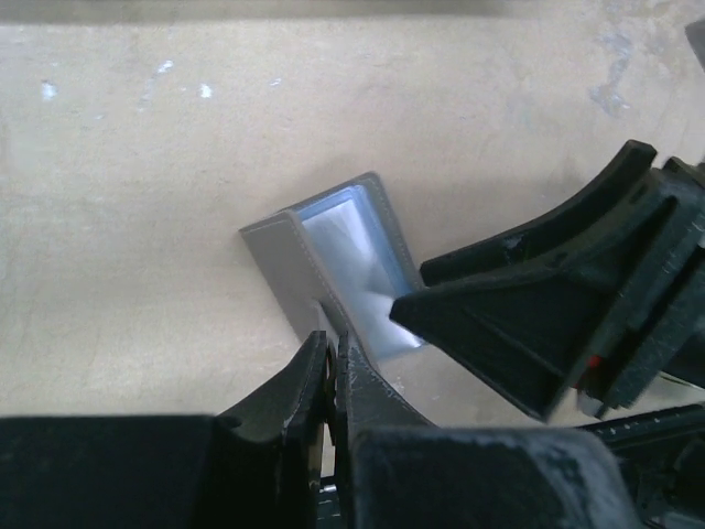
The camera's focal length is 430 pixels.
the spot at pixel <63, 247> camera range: 21cm
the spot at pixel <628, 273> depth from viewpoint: 14cm
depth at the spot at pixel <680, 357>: 15cm
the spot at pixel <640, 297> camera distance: 14cm
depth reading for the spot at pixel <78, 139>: 21cm
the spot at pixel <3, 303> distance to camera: 21cm
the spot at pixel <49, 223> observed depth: 21cm
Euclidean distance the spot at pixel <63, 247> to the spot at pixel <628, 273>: 25cm
